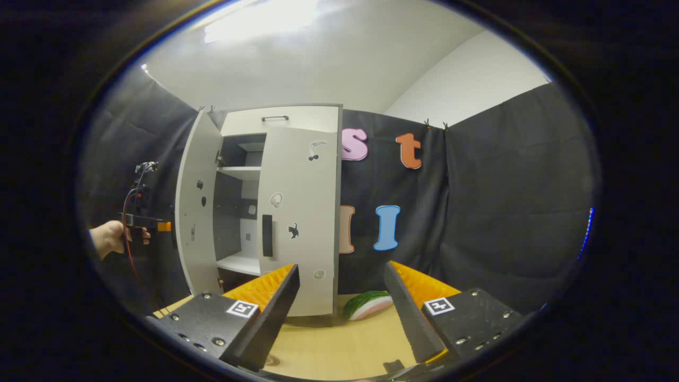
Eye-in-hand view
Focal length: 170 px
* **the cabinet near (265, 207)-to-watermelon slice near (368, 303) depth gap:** 5.1 inches
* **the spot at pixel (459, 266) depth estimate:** 30.9 inches
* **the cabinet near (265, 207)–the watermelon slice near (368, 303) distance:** 27.0 inches
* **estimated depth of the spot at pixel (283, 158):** 22.2 inches
